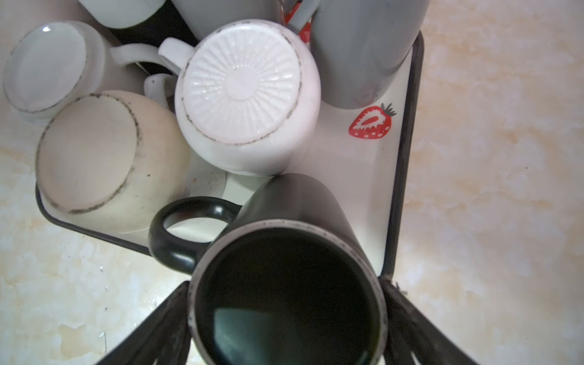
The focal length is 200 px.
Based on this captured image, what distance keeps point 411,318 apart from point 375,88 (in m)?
0.158

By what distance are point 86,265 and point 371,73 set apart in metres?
0.317

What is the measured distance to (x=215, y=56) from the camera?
0.408 feet

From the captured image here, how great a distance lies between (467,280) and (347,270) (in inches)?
6.45

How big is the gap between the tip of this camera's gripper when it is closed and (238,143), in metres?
0.074

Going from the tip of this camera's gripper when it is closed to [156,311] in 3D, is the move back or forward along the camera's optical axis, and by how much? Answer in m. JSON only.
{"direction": "back", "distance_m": 0.020}

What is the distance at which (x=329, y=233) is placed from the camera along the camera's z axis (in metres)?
0.073

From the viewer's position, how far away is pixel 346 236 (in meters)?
0.079

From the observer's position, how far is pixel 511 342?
15.8cm

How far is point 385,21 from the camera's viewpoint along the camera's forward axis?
0.116 m

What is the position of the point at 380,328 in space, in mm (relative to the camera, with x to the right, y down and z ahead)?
(35, 53, 74)

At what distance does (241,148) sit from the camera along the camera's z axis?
115 mm

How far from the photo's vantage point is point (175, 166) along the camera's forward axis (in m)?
0.129

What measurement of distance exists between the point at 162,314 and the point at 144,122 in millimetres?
96

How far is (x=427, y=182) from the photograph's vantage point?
0.183 metres

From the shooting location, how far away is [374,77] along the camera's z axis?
15.8 centimetres

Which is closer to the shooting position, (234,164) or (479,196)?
(234,164)

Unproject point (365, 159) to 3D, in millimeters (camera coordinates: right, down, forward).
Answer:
(76, -12, 191)

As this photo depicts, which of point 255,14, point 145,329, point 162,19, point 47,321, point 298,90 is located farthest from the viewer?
point 47,321

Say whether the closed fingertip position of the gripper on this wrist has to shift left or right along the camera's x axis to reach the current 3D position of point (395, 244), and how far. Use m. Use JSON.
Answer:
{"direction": "right", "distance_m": 0.091}

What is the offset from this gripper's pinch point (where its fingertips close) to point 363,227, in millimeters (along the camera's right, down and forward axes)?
(71, -6, 87)

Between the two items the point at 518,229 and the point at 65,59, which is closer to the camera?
the point at 65,59

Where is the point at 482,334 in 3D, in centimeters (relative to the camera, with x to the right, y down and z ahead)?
(15.6, 11.8, 16.1)

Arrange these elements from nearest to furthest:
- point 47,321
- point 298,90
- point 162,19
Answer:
1. point 298,90
2. point 162,19
3. point 47,321

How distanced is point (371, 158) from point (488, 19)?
176mm

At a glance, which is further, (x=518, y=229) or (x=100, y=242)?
(x=100, y=242)

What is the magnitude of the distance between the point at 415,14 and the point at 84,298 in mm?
355
